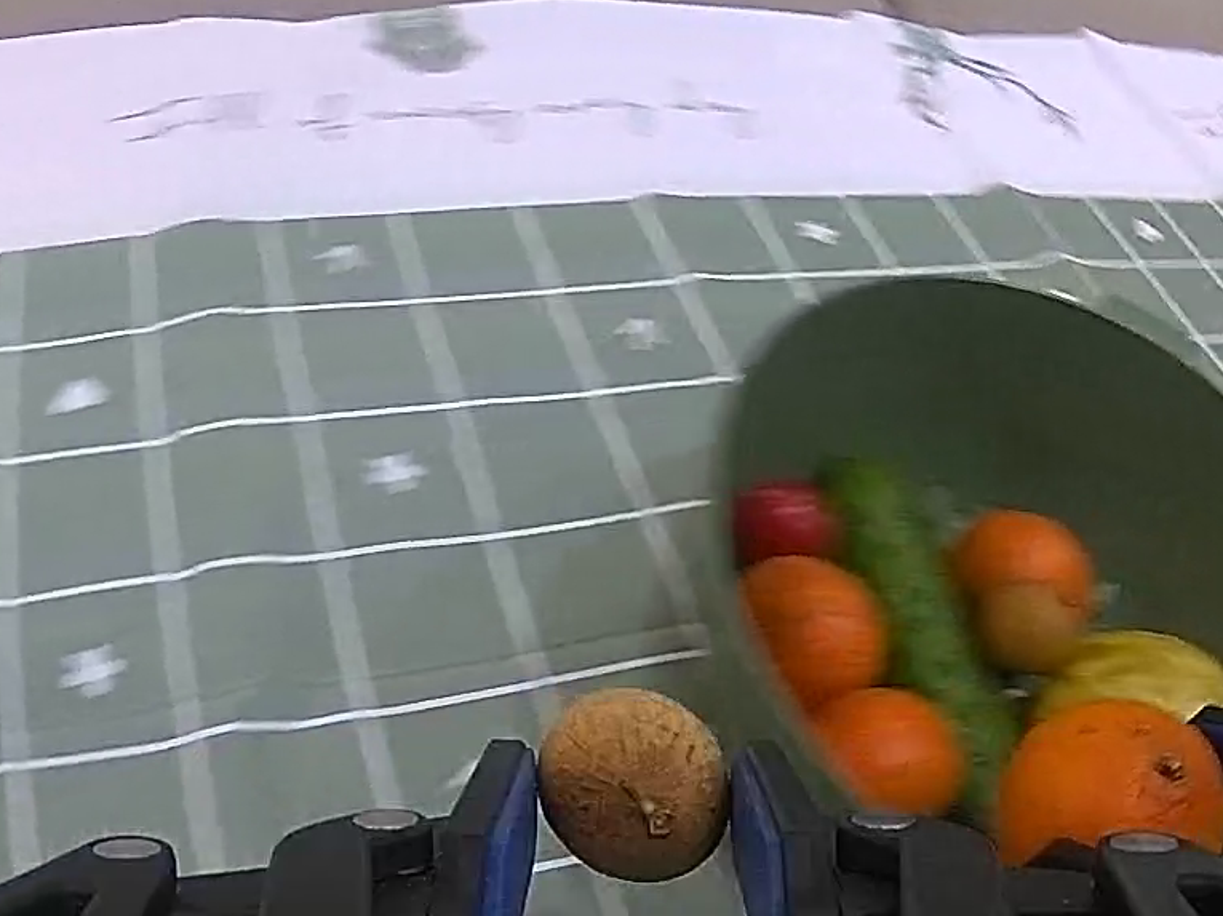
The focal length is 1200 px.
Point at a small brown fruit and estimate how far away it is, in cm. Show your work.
Location: (637, 801)
Edge pixels: (633, 689), (633, 881)
Span in pixels = 881 − 689 = 192 px
Physical span ≈ 2.5 cm
Depth = focal length × physical span / span in pixels = 1200 × 2.5 / 192 = 15.6 cm
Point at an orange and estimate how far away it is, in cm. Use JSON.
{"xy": [1116, 764], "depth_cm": 18.7}
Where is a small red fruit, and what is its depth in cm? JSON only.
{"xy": [779, 520], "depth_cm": 32.2}
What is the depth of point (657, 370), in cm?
40.2
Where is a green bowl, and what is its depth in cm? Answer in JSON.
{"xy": [1001, 397], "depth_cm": 36.1}
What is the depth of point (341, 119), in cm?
45.6
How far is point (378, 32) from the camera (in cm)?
50.1
